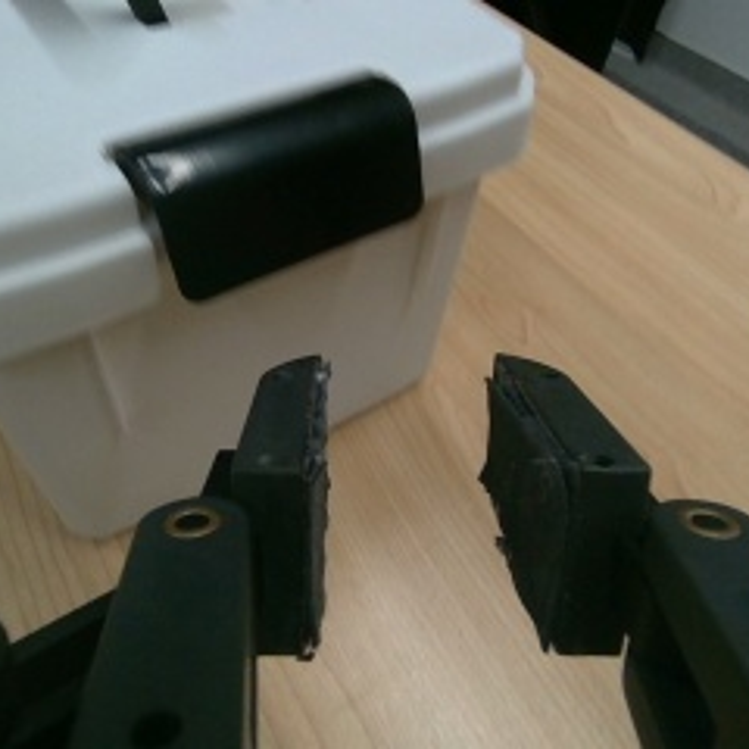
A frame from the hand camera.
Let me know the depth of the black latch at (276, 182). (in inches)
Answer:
5.9 inches.
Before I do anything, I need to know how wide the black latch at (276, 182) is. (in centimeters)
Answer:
roughly 3.4 centimeters
